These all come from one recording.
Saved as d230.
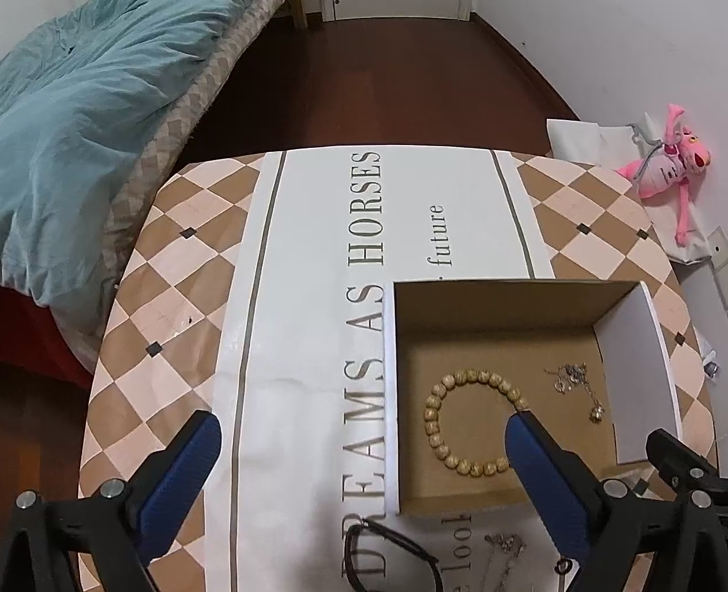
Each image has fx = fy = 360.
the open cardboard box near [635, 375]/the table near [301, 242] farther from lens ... the table
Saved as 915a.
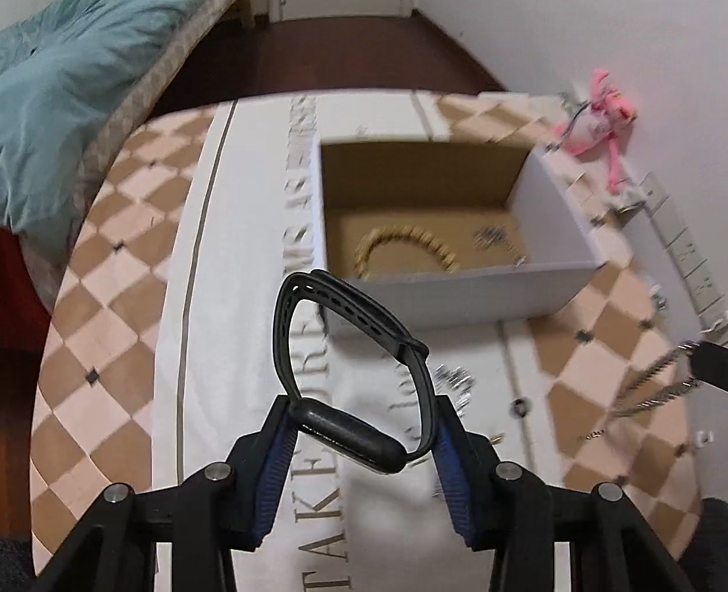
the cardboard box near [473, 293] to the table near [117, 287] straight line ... 27 centimetres
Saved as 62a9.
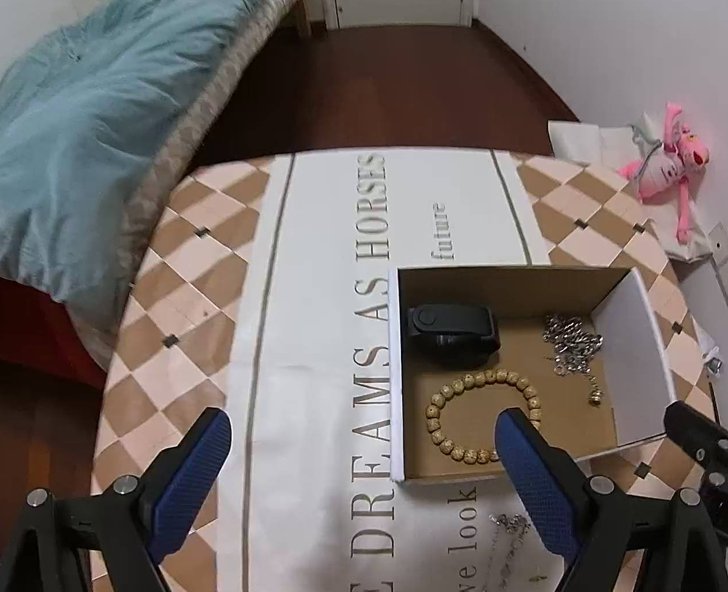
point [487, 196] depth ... 33 centimetres
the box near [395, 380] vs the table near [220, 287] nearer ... the box
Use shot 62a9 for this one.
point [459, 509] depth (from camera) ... 20 centimetres
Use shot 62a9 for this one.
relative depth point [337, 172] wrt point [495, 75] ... -101 centimetres
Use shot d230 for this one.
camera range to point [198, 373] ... 24 centimetres
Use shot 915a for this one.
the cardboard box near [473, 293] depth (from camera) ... 20 centimetres
